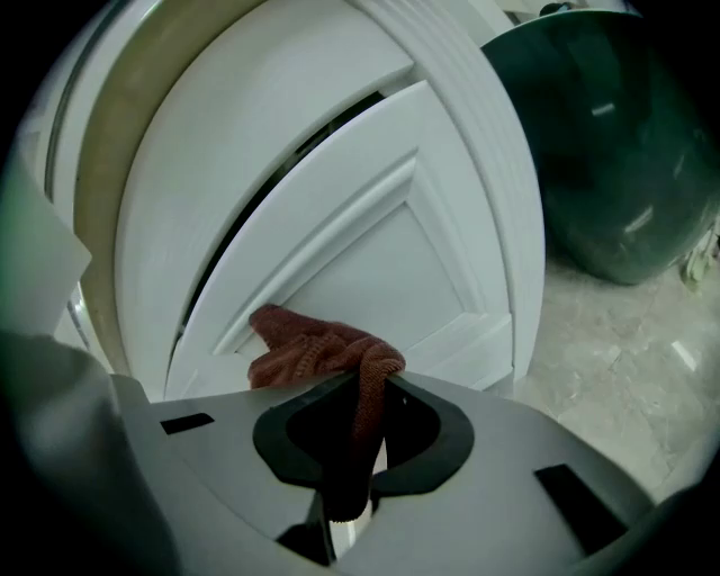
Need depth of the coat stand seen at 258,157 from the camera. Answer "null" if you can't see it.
null
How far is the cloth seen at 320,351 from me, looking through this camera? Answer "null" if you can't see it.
3.3 in
